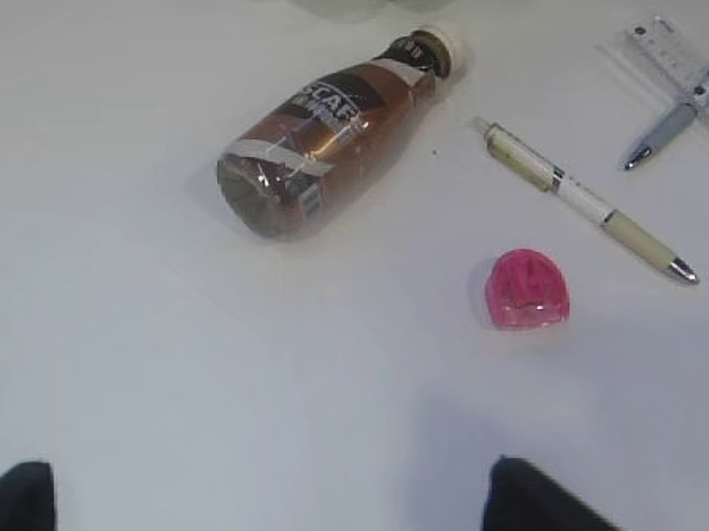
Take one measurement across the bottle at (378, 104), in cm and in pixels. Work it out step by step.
True size ≈ 16.3 cm
Edges: (236, 215), (458, 44)
Apparent size = √((458 − 236)² + (215 − 44)²) = 280 px
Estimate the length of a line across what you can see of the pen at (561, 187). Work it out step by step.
True size ≈ 14.5 cm
Edges: (479, 128), (697, 284)
Apparent size = √((697 − 479)² + (284 − 128)²) = 268 px
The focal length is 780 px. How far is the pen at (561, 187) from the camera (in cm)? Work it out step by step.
Distance = focal length × true size / apparent size = 780 × 14.5 / 268 = 42.2 cm
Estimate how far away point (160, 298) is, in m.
0.43
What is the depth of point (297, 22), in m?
0.51
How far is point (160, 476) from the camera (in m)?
0.39
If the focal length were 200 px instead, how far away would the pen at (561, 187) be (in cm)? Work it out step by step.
Distance = focal length × true size / apparent size = 200 × 14.5 / 268 = 10.8 cm
